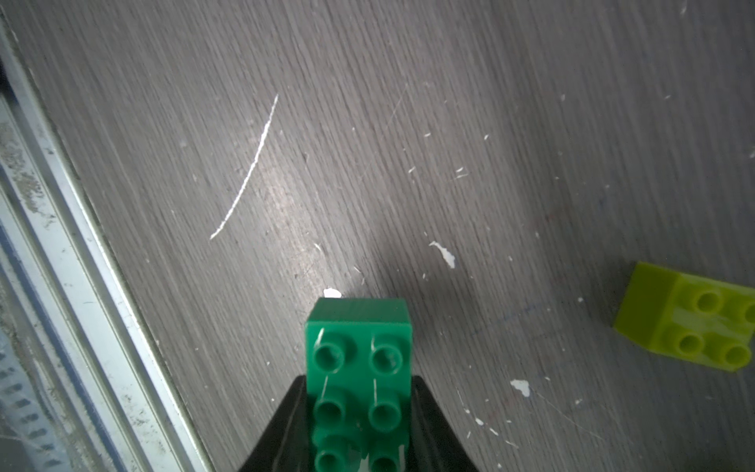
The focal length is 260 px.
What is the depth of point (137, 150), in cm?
14.4
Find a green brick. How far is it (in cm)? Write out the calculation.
Position in the image: (358, 331)
Opposite edges: (307, 385), (410, 385)
Apparent size = 410 - 307 = 103 px
True size ≈ 3.0 cm
Distance = focal length × true size / apparent size = 260 × 3.0 / 103 = 7.6 cm
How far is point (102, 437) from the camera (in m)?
0.175
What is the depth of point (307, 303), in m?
0.143
